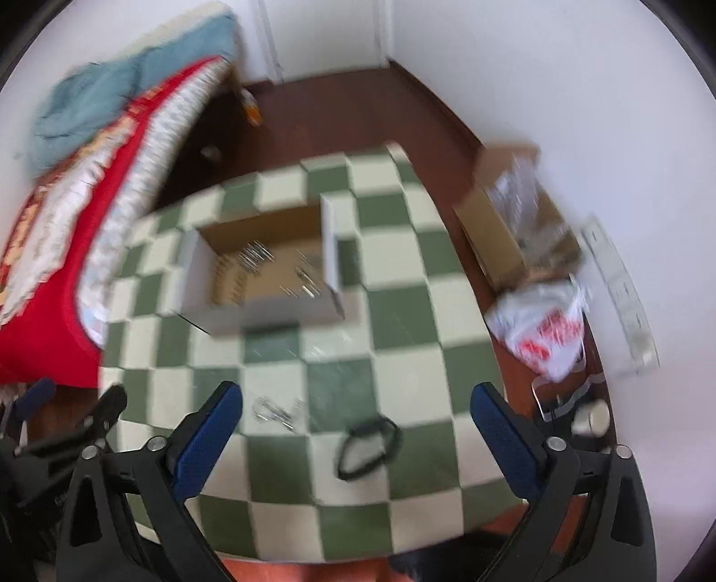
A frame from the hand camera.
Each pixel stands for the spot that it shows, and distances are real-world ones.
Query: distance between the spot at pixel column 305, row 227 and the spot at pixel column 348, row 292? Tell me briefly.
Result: 9.8 cm
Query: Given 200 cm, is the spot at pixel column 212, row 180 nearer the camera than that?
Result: yes
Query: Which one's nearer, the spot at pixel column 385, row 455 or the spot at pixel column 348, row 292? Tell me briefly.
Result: The spot at pixel column 385, row 455, it seems.
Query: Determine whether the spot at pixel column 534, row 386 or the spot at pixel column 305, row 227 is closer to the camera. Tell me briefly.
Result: The spot at pixel column 305, row 227, it seems.
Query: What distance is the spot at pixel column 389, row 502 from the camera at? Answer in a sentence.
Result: I'd estimate 21.6 cm.
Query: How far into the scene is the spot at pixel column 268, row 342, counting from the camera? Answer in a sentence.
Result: I'd estimate 30.1 cm.
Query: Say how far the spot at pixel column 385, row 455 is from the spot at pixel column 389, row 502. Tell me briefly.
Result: Just about 5.2 cm.
